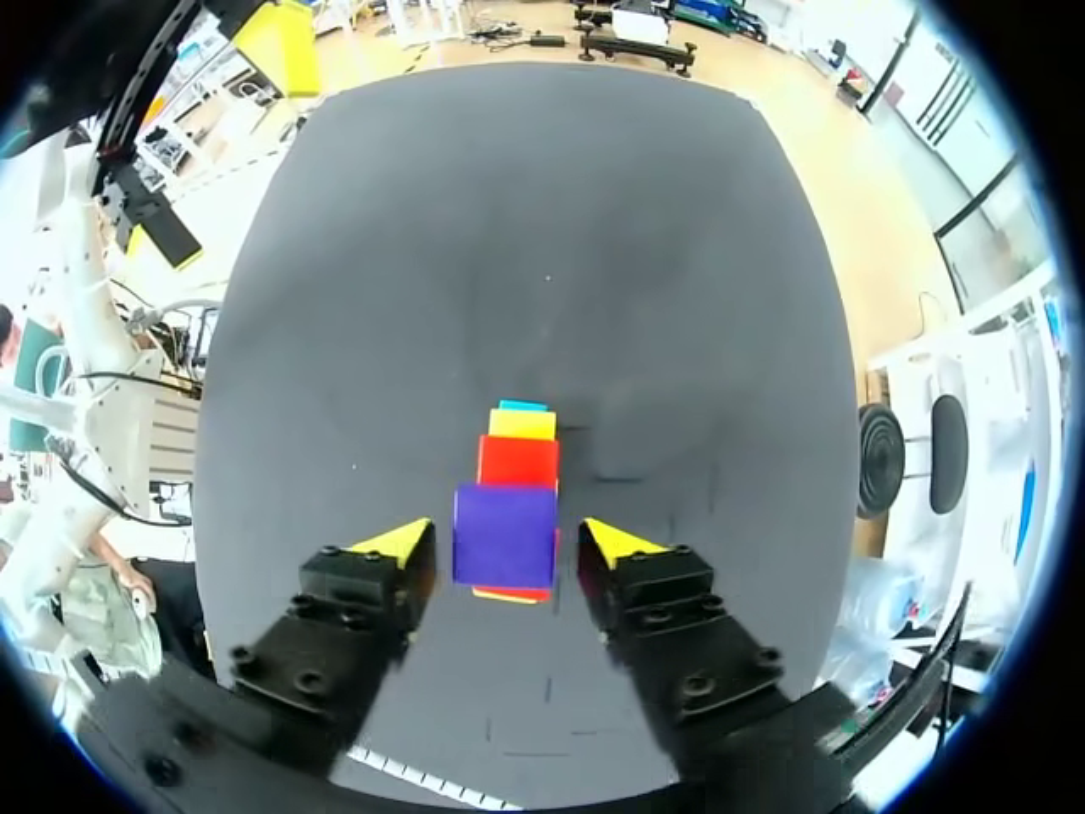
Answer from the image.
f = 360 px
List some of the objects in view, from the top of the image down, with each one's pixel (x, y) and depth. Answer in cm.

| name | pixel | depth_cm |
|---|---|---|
| yellow block | [502, 423] | 16.3 |
| red block | [519, 462] | 13.1 |
| purple block | [502, 535] | 9.2 |

